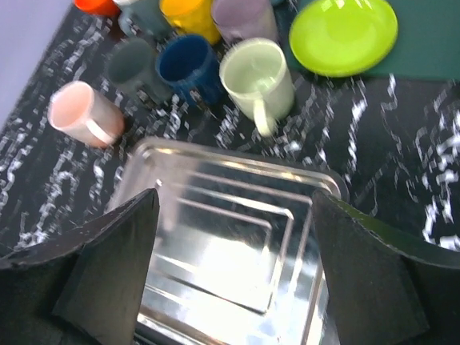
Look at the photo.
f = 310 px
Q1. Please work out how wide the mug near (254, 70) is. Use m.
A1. Maybe 0.08 metres.

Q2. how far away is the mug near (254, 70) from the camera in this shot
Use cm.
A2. Around 45 centimetres.

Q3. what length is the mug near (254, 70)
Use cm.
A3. I'd put the mug near (254, 70) at 12 centimetres.

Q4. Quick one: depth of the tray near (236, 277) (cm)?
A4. About 40 centimetres from the camera.

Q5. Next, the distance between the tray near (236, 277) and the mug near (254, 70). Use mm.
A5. Just about 282 millimetres.

